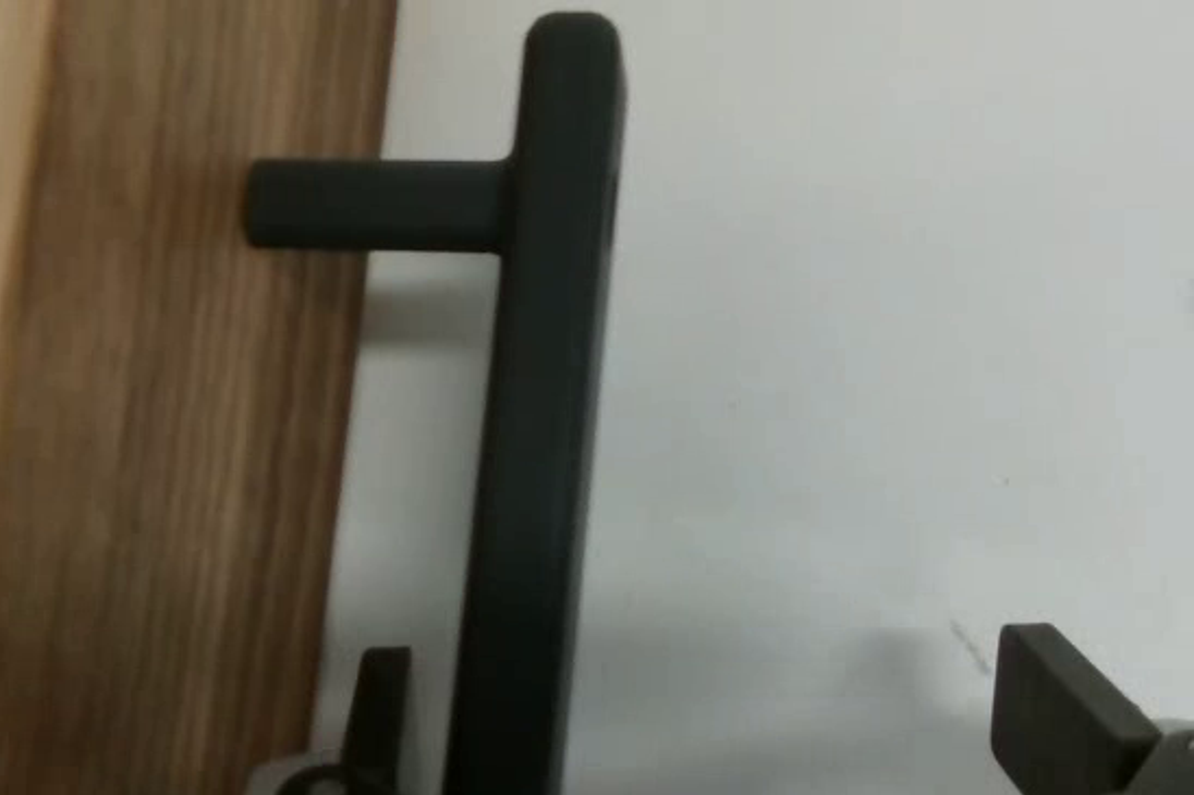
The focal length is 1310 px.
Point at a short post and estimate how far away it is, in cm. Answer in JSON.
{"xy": [371, 203], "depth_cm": 18.4}
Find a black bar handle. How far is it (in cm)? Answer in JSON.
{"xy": [530, 436], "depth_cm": 17.3}
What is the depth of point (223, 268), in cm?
18.6
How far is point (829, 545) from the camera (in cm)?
22.9
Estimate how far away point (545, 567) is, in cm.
17.1
